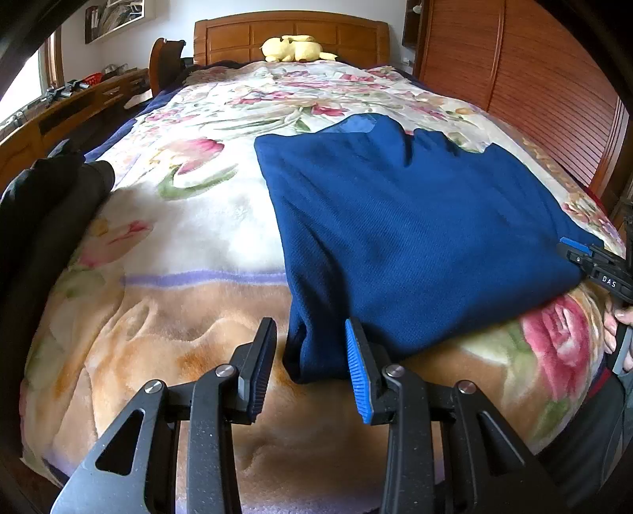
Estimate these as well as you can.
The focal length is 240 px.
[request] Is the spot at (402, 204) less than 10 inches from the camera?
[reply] Yes
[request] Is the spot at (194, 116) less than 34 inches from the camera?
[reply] Yes
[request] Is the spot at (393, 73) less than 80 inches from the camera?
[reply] Yes
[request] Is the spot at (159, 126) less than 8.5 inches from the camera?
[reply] No
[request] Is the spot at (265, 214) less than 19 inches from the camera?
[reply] Yes
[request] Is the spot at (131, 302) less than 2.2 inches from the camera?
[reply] No
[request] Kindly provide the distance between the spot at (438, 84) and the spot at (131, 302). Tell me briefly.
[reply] Estimated: 66.1 inches.
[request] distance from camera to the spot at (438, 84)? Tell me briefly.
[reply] Maybe 40.0 inches.
